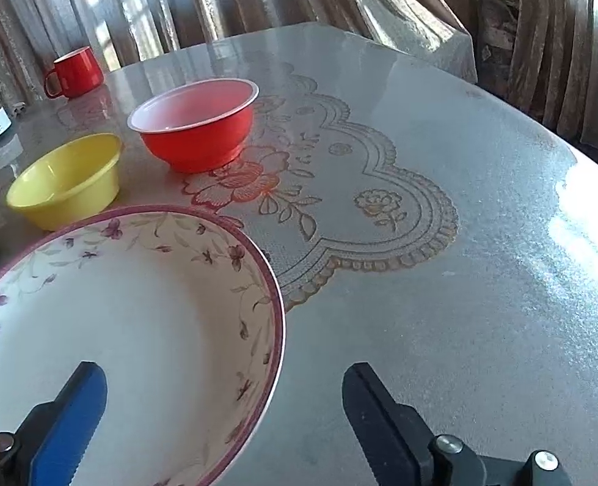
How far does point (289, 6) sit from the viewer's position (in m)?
1.506

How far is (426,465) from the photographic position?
0.216 ft

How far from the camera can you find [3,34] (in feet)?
3.883

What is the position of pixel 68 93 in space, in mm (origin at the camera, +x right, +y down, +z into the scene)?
(-434, -303, 589)

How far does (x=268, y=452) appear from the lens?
0.138 meters

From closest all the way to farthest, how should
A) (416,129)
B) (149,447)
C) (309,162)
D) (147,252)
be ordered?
(149,447) → (147,252) → (309,162) → (416,129)

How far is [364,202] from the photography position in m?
0.256

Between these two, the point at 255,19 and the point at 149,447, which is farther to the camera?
the point at 255,19

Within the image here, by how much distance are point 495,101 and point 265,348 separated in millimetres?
399

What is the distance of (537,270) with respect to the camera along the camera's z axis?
0.197 meters

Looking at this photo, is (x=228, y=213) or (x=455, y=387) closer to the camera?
(x=455, y=387)

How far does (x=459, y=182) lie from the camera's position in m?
0.267

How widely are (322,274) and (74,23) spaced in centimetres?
185.5

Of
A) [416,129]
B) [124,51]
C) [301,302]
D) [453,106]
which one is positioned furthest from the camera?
[124,51]

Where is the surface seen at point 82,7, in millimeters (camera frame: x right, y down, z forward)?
(-928, -1126, 1271)

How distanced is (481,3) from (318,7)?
1.291 metres

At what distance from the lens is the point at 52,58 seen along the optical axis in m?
1.388

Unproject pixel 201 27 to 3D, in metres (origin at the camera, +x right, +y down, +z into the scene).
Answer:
(-0.415, -1.047, 1.549)

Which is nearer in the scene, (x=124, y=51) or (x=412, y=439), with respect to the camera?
(x=412, y=439)

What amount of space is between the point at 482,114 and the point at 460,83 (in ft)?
0.316

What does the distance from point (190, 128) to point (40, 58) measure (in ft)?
6.005

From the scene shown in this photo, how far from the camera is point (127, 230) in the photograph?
22.7cm

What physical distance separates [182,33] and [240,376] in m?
1.852
